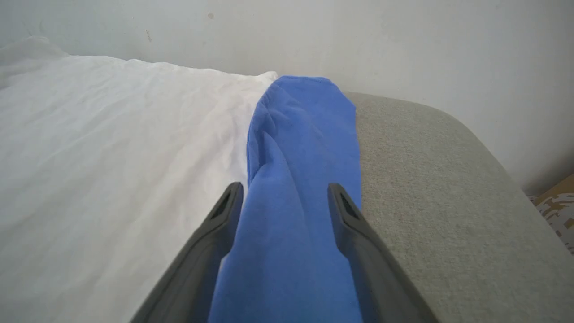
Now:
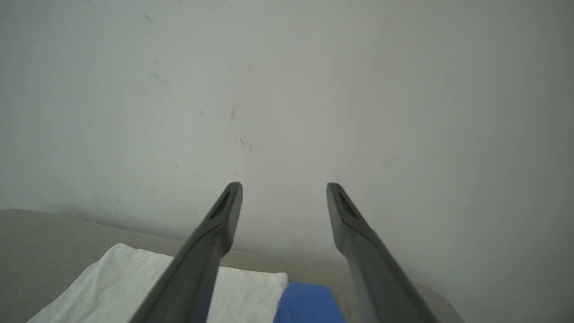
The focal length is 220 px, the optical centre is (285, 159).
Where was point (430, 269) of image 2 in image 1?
[431, 102]
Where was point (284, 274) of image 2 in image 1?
[274, 72]
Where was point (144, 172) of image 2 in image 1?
out of view
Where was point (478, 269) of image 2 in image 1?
[481, 100]
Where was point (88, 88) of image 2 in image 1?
out of view
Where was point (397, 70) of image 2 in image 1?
out of view
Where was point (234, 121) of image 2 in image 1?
out of view
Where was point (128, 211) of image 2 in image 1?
[60, 44]
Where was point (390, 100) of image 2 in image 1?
out of view
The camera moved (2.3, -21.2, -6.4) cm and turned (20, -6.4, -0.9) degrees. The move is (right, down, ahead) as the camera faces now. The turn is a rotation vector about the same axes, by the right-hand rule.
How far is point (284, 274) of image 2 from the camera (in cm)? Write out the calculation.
Match in image 1: (274, 72)
Lens distortion: small
Without the rotation = (274, 72) rotated by (-20, 6.4, 0.9) degrees = (299, 153)
Shift in y = 153 - 274 = -121 px
Pixels from centre = 153 - 159 = -6 px
Depth = (focal length * move down - pixels from centre * move ahead) / shift = (220 * (-21.2) - (-6) * (-6.4)) / (-121) = (-4664 - 38.4) / (-121) = -4702.4 / (-121) = 38.9 cm
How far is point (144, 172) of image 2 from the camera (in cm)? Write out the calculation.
Match in image 1: out of view, so can't triangulate
Estimated depth ~ 51.4 cm
